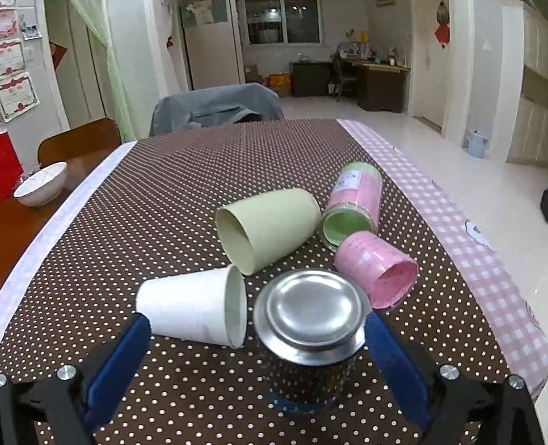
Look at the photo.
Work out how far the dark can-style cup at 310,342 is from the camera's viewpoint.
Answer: 12 cm
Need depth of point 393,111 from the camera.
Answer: 361 cm
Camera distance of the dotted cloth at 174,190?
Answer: 48 cm
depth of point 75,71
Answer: 161 cm
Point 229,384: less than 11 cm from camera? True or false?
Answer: False
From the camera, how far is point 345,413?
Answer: 18 cm
